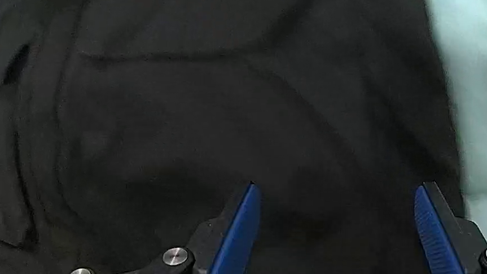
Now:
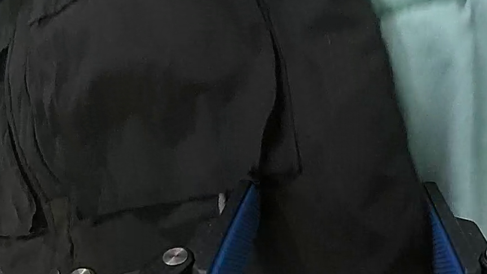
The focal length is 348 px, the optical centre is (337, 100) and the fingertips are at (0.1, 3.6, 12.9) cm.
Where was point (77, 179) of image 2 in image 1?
[107, 233]
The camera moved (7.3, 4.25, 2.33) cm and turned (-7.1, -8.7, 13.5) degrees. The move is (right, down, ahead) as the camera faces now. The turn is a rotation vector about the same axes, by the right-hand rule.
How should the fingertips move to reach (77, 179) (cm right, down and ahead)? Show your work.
Match in image 1: (107, 233)
Lens distortion: too large to triangulate
Depth ≈ 16.3 cm
Right of the camera ≈ -15.8 cm
Down from the camera ≈ 4.8 cm
From the fingertips = (right, down, depth) − fingertips = (-15.8, 4.8, 16.3) − (0.1, 3.6, 12.9) = (-15.9, 1.2, 3.4) cm
Between the fingers? no
